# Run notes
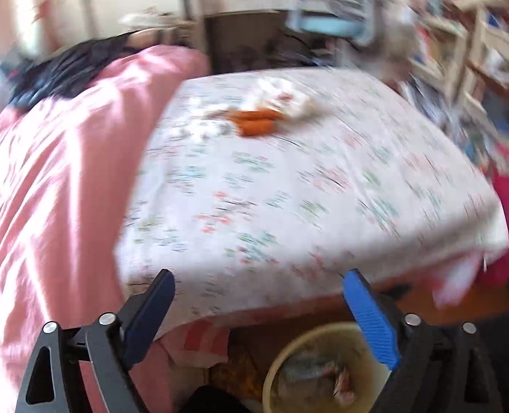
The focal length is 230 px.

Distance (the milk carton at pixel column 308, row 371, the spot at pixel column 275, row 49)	1790 mm
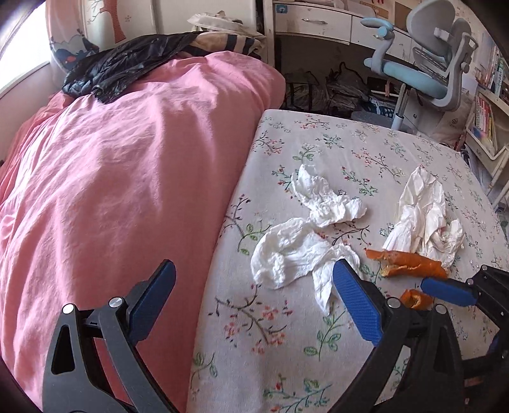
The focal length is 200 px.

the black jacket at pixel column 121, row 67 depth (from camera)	383 mm
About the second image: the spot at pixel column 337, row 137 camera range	253 mm
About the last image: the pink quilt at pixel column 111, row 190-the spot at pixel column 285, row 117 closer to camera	the pink quilt at pixel column 111, row 190
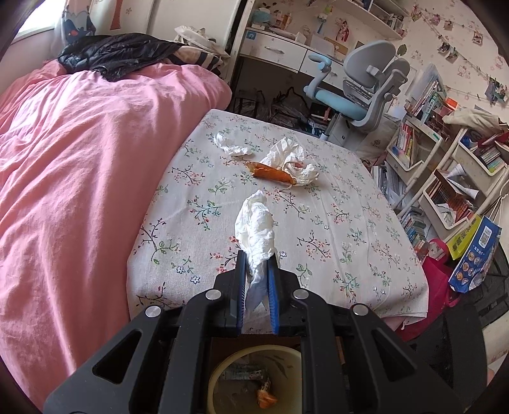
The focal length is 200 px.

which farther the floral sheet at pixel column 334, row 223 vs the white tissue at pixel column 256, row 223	the floral sheet
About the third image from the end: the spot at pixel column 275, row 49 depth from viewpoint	1381 mm
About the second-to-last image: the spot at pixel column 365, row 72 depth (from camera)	1081 mm
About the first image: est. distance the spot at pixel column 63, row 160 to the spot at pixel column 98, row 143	56 mm
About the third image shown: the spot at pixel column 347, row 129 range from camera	1175 mm
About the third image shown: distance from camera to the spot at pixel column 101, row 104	248 mm
